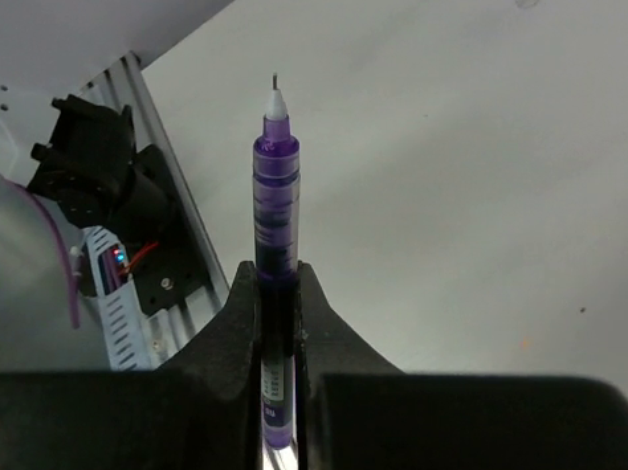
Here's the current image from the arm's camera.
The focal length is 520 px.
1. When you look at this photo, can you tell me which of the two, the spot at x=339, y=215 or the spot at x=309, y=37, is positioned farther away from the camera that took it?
I think the spot at x=309, y=37.
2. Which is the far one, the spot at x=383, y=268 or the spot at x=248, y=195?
Looks like the spot at x=248, y=195.
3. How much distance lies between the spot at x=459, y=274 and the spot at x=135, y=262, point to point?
I'd say 29.7 centimeters.
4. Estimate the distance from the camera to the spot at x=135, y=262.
49.0 centimeters or so.
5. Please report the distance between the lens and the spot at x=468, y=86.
Its depth is about 44.1 centimeters.
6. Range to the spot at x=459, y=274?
37.2 centimeters or so.
